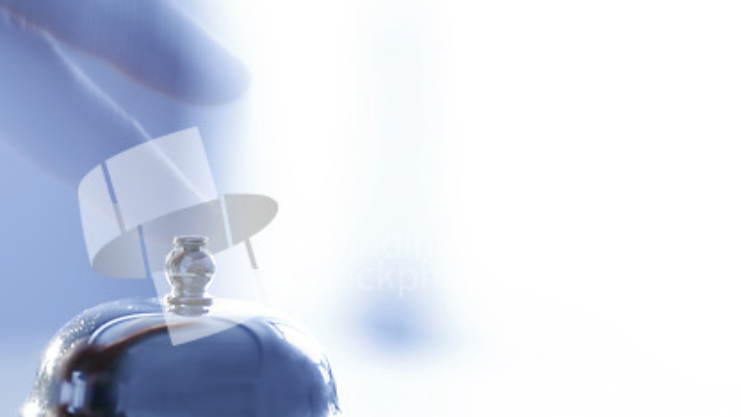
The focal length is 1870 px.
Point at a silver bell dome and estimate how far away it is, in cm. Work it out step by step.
Position in the image: (186, 376)
Endpoints: (40, 373), (332, 380)
Apparent size = √((332 - 40)² + (380 - 373)²) = 292 px
Real size ≈ 5.9 cm
Depth = focal length · real size / apparent size = 1870 · 5.9 / 292 = 37.8 cm
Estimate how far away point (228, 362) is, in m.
0.373
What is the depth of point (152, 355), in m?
0.373
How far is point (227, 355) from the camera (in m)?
0.374
